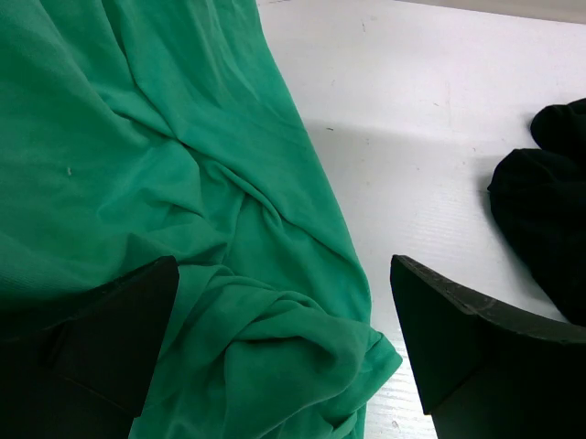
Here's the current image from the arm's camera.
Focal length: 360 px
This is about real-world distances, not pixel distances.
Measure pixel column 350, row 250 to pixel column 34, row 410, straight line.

18.1cm

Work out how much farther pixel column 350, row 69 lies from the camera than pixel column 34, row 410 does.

27.3cm

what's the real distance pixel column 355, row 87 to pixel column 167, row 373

28.2cm

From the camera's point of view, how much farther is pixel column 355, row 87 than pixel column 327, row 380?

17.3cm

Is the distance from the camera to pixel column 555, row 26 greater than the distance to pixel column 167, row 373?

yes

